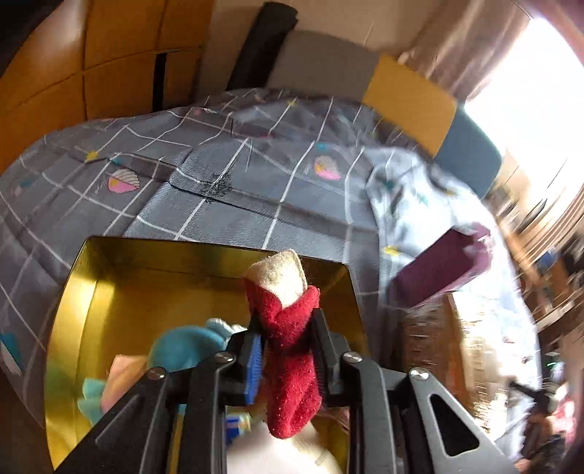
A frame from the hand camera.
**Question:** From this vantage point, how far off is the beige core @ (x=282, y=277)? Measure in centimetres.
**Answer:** The beige core @ (x=282, y=277) sits about 11.9 cm away.

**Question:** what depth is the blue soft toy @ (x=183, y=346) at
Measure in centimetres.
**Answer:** The depth is 13.2 cm.

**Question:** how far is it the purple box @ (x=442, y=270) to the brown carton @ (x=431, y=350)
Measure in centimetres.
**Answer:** Around 11.1 cm, point to point.

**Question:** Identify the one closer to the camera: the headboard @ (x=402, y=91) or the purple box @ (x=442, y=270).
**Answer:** I'd say the purple box.

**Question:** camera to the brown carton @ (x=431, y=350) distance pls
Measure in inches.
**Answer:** About 6.8 in from the camera.

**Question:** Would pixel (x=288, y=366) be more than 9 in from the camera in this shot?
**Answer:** no

